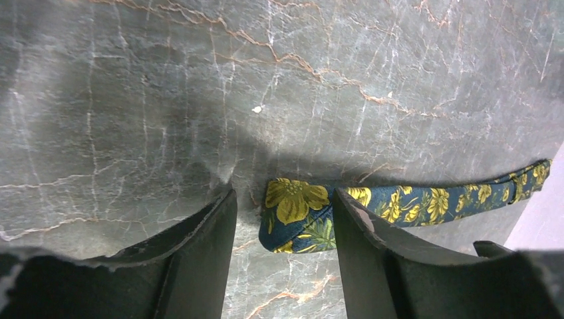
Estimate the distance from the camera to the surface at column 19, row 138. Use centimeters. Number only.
9.4
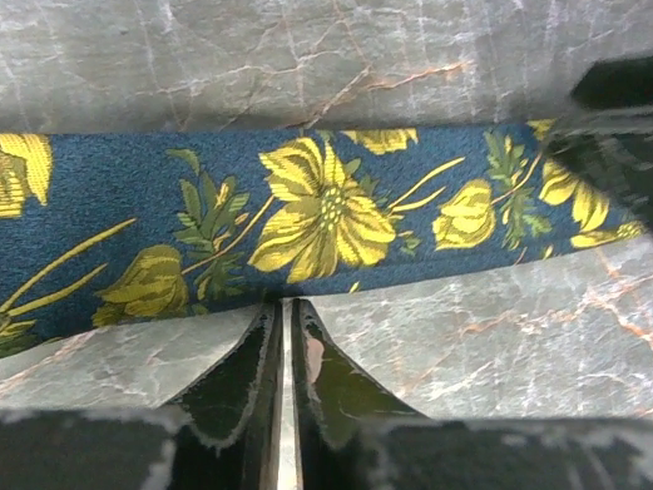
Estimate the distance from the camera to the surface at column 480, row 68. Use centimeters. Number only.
15.5
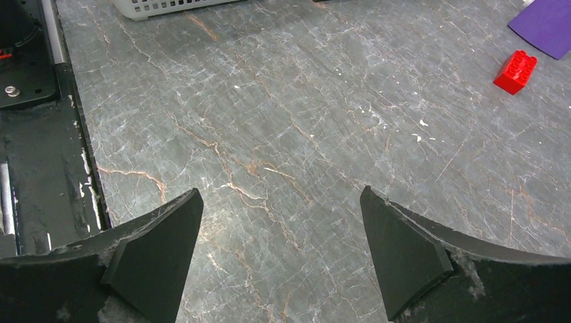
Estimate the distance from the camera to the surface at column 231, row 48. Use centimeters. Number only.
36.5
